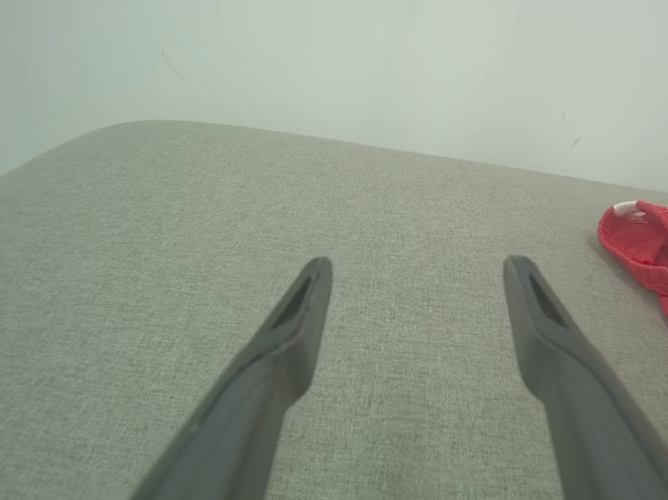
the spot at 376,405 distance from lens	19.7 cm
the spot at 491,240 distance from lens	29.7 cm
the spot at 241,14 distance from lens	57.7 cm
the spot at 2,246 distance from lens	29.4 cm
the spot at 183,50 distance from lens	61.4 cm
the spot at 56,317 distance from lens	24.0 cm
